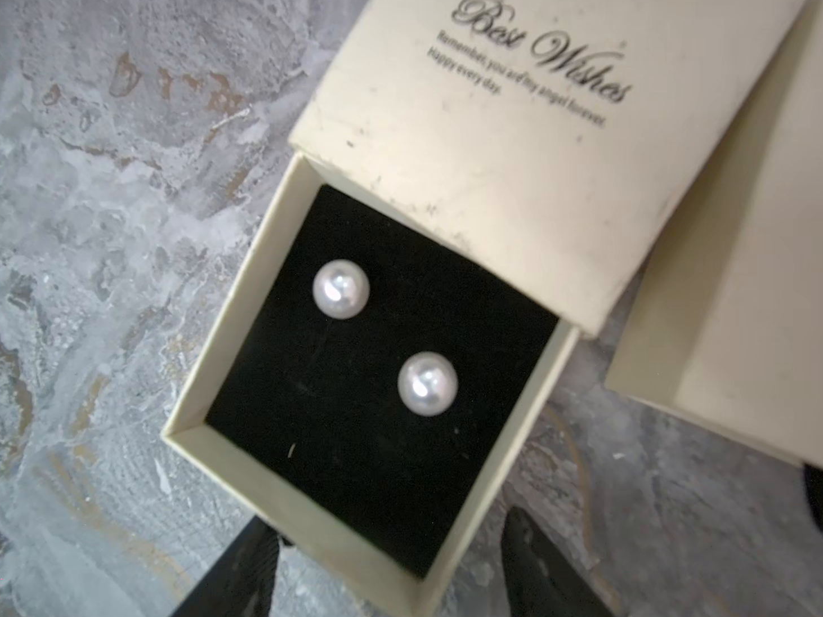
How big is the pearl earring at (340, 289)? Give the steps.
True size ≈ 1.5 cm
Edge pixels: (312, 289), (368, 289)
Apparent size = 368 - 312 = 56 px
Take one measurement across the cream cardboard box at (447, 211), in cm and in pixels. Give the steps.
True size ≈ 7.9 cm
Edge pixels: (298, 122), (609, 309)
Apparent size = √((609 - 298)² + (309 - 122)²) = 363 px
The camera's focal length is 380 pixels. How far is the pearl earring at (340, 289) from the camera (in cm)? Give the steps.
Depth = focal length · true size / apparent size = 380 · 1.5 / 56 = 10.2 cm
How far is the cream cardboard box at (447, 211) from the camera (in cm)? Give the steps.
Depth = focal length · true size / apparent size = 380 · 7.9 / 363 = 8.3 cm
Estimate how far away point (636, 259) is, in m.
0.075
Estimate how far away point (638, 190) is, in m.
0.076
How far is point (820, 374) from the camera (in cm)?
6.9
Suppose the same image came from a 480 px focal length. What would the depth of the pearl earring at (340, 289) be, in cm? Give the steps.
Depth = focal length · true size / apparent size = 480 · 1.5 / 56 = 12.9 cm
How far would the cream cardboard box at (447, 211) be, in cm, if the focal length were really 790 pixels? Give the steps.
Depth = focal length · true size / apparent size = 790 · 7.9 / 363 = 17.2 cm
